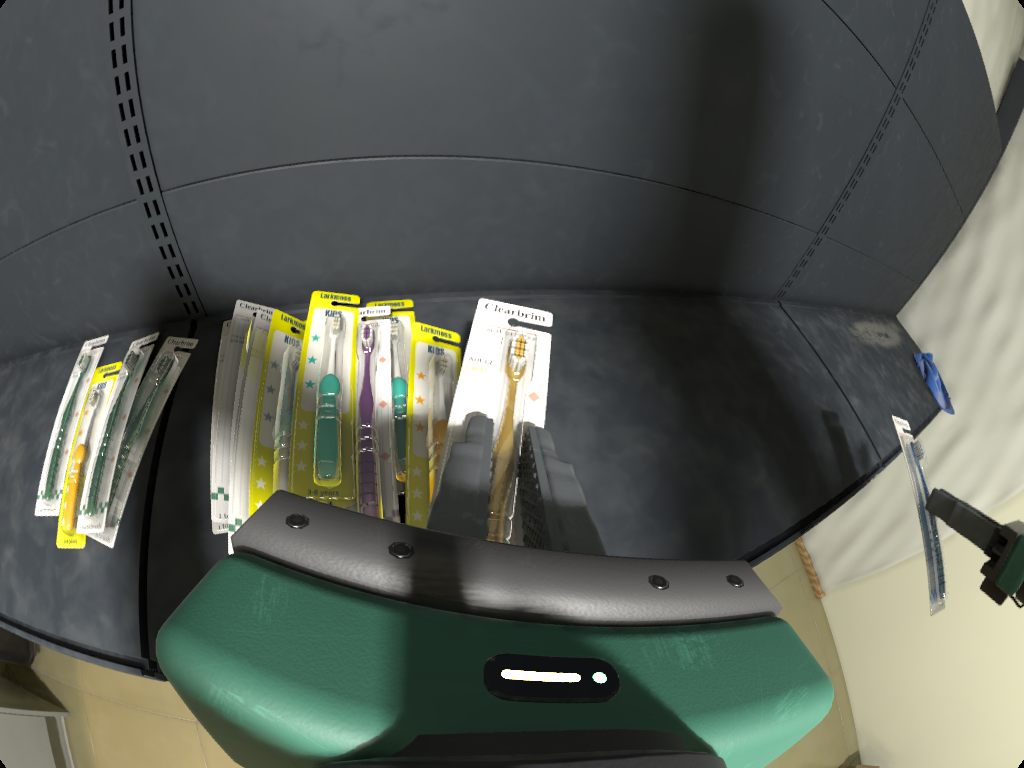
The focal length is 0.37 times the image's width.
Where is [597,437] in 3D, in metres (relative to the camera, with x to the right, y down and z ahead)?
(0.076, 0.048, 0.334)

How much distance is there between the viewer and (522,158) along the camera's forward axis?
0.307m

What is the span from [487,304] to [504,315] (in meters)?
0.014

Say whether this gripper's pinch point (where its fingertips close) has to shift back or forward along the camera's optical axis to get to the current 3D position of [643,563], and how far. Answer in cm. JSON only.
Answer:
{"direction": "back", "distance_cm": 11.2}

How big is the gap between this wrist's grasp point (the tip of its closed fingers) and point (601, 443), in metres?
0.171

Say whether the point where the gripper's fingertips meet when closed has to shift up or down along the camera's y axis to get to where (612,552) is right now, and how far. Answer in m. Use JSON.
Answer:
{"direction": "down", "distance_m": 0.101}

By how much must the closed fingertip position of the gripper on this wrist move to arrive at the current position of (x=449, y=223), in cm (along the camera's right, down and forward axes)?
(-5.7, -18.4, 16.2)

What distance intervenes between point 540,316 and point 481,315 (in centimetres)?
3.9

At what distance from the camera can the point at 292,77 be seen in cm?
19.0

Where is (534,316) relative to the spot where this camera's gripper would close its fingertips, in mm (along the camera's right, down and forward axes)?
(18, -74, 66)

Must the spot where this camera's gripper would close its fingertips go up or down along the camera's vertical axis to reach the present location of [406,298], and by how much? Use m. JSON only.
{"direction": "up", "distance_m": 0.121}

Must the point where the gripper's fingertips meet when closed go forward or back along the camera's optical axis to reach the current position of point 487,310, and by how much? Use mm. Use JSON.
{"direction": "forward", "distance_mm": 62}

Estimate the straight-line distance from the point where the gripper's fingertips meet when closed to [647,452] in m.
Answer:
0.200

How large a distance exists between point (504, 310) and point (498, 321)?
0.011 metres

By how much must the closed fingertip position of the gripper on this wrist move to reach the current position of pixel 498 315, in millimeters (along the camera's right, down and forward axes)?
(-6, -73, 61)

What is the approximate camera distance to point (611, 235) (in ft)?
1.322

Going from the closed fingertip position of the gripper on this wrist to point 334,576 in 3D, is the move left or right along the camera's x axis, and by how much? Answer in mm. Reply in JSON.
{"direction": "left", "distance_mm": 25}

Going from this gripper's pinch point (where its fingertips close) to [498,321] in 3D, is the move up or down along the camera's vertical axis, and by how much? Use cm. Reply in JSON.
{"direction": "up", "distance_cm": 6.9}

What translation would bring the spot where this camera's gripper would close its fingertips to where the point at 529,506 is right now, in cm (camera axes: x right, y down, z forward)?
(0.9, 1.4, -5.5)

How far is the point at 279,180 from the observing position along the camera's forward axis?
0.835 ft
